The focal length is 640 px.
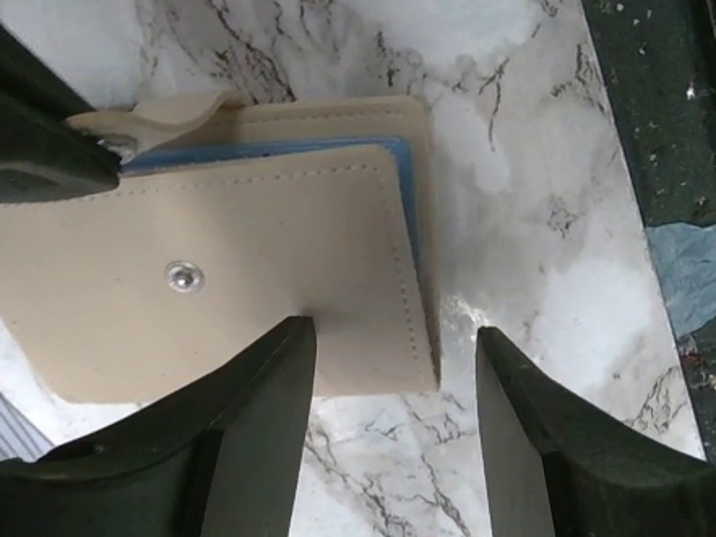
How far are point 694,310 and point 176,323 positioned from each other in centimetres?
14.3

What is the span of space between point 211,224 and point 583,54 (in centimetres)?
9.3

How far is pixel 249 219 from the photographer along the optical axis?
0.14 m

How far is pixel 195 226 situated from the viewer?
0.464 ft

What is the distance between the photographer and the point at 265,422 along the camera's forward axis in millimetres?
104

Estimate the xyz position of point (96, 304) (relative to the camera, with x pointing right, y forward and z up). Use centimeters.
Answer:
(-6.1, 15.6, -0.8)

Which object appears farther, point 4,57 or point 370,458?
point 370,458

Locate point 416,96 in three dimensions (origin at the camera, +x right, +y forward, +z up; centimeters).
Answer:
(1.4, 15.3, 4.2)

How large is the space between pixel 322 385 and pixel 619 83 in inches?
4.30

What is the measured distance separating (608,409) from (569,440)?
0.360 feet

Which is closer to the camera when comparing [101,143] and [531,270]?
[101,143]

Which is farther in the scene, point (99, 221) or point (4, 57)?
point (99, 221)

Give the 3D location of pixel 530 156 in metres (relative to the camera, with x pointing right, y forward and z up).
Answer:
(0.043, 0.154, 0.028)

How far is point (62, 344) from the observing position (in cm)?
16.5

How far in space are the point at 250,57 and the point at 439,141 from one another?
5.0 centimetres

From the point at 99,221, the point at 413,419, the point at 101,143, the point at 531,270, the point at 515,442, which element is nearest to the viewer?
the point at 515,442

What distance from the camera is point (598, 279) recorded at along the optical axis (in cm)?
16.3

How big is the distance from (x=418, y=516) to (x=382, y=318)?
8.8cm

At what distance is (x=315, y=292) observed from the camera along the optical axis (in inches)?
5.78

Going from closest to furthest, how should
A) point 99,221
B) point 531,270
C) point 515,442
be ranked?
1. point 515,442
2. point 99,221
3. point 531,270

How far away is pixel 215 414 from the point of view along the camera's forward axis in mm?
92

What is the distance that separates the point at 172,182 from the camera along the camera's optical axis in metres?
0.14

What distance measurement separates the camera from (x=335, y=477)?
202 millimetres
